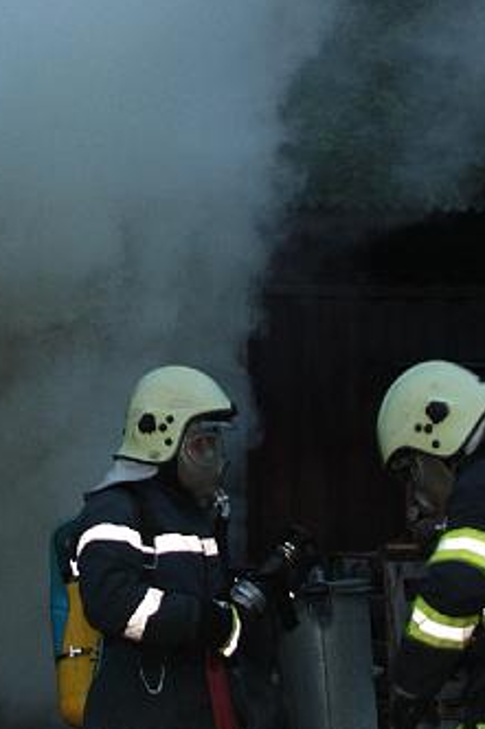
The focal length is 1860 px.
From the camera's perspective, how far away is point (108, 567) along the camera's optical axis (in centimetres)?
483

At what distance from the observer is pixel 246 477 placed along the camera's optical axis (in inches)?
465

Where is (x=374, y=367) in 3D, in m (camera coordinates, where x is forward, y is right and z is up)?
(12.08, 0.85, -0.02)

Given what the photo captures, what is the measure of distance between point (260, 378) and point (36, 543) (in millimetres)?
2644

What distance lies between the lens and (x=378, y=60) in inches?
603

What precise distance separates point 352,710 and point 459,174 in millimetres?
9725

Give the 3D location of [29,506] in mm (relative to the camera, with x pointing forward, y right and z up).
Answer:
(9612, -1104, -734)

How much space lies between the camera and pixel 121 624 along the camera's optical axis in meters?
4.78

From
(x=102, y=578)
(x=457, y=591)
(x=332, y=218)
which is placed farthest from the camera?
(x=332, y=218)

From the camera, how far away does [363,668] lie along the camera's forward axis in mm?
8637

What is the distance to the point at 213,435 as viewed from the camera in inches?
204

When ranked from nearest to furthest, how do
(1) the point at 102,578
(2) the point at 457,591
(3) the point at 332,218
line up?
(2) the point at 457,591 < (1) the point at 102,578 < (3) the point at 332,218

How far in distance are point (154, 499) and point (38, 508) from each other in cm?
462

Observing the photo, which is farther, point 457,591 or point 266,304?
point 266,304

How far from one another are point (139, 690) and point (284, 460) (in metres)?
7.10

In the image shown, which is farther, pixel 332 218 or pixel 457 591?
pixel 332 218

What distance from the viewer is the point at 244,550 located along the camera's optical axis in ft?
37.1

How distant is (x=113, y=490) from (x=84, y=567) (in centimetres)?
25

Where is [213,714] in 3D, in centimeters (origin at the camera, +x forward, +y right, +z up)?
(490, -8, -92)

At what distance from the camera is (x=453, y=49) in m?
14.8

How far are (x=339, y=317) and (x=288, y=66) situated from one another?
3229 millimetres

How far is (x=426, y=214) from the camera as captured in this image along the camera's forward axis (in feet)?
38.7

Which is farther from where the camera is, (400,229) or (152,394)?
(400,229)
